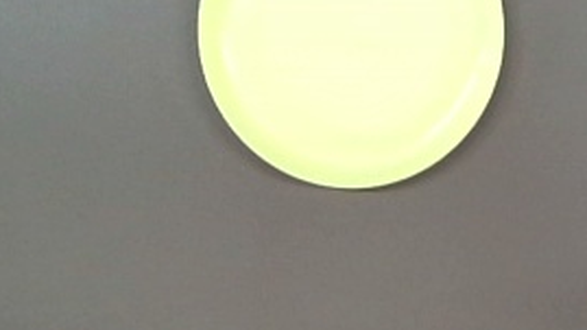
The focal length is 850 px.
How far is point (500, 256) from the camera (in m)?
0.558
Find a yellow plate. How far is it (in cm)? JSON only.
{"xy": [352, 27], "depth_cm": 52.2}
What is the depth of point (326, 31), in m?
0.523
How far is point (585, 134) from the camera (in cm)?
53.9
